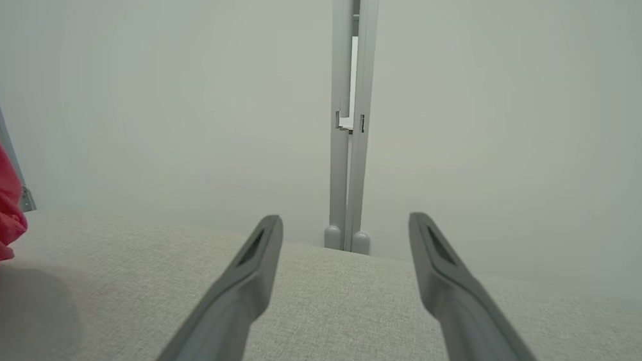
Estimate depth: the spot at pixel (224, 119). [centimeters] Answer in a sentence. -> The estimated depth of the spot at pixel (224, 119) from the camera is 74 cm.
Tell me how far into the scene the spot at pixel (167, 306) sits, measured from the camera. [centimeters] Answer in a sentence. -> The distance from the camera to the spot at pixel (167, 306) is 30 cm.
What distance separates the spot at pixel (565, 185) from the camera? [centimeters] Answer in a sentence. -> From the lens, the spot at pixel (565, 185) is about 56 cm away.
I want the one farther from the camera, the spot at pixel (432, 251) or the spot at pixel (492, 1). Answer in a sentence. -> Ranking the spot at pixel (432, 251) and the spot at pixel (492, 1) by depth, the farther comes out as the spot at pixel (492, 1).
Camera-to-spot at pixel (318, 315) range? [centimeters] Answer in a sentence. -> In camera coordinates, the spot at pixel (318, 315) has a depth of 29 cm.
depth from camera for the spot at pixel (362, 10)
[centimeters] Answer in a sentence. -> Seen from the camera, the spot at pixel (362, 10) lies at a depth of 58 cm.
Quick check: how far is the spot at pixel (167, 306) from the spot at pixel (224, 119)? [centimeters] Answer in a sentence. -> The 3D distance between the spot at pixel (167, 306) and the spot at pixel (224, 119) comes to 51 cm.
